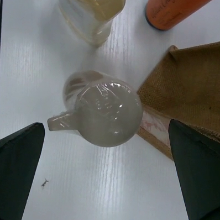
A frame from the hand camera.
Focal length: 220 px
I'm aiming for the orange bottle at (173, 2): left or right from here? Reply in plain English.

Relative to the end effector, the orange bottle at (173, 2) falls on the right.

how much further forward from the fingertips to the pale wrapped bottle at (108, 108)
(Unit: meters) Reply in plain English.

Along the tool axis, the pale wrapped bottle at (108, 108) sits beyond the tool tip by 0.009 m.

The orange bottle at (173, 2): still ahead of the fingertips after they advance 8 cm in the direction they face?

Yes

